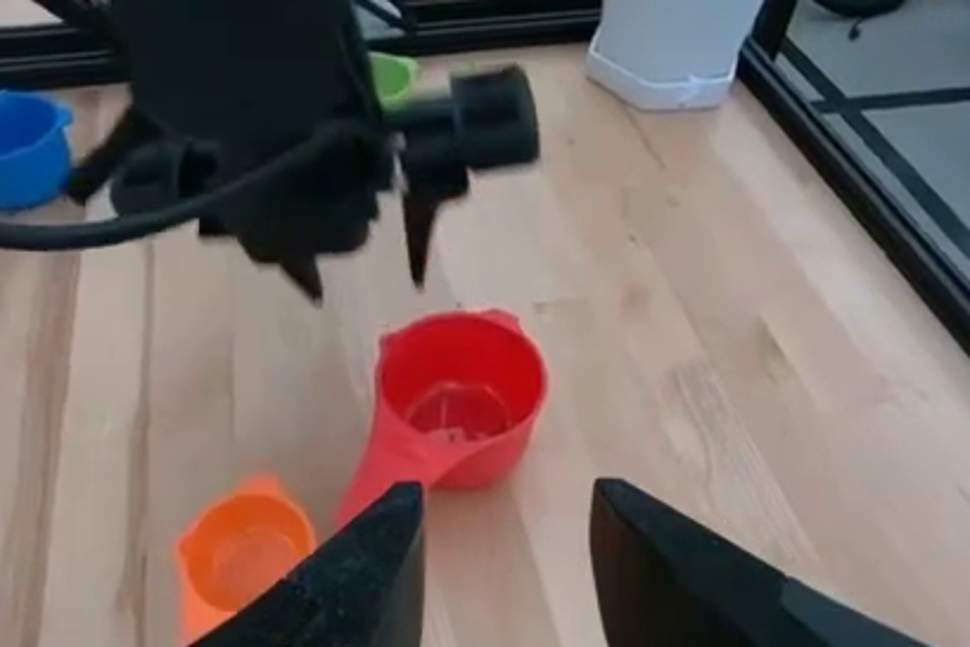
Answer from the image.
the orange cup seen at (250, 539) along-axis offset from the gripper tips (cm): 22
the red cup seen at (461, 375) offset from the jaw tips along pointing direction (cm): 30
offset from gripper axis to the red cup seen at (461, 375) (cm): 1 right, 9 down
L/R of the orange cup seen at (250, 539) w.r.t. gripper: left
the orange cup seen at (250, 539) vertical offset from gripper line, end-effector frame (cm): 14 down
